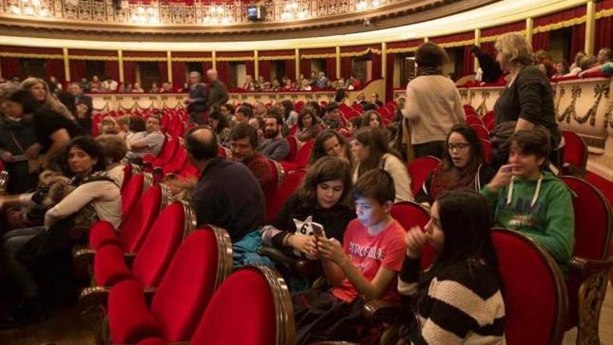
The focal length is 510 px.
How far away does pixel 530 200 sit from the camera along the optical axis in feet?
6.84

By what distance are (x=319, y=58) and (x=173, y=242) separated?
18715 mm

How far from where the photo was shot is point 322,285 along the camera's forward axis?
2.16 metres

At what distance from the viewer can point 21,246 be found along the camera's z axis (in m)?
3.12

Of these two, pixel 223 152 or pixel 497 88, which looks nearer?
pixel 223 152

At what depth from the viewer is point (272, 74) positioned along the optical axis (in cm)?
2181

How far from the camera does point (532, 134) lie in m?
2.12

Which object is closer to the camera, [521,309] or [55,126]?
[521,309]

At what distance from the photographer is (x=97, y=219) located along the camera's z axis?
315 cm

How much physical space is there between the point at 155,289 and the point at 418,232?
3.66 ft

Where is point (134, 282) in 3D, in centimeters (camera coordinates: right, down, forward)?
(-70, 45, 207)

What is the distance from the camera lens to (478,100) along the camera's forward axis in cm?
907

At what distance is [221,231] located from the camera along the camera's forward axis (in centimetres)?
172

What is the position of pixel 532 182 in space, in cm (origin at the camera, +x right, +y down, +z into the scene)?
(94, 4, 211)

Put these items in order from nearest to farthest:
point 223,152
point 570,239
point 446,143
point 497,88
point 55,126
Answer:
point 570,239, point 446,143, point 55,126, point 223,152, point 497,88

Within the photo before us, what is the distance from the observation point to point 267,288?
1210mm

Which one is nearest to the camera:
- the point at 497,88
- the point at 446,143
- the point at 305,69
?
the point at 446,143

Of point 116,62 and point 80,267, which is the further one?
point 116,62

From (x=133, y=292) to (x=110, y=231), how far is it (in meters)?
1.07

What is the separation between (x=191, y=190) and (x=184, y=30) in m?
19.1

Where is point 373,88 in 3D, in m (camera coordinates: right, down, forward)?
(2.18, -2.71, 16.48)

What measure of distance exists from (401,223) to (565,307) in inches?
30.1

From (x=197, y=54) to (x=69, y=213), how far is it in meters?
19.5
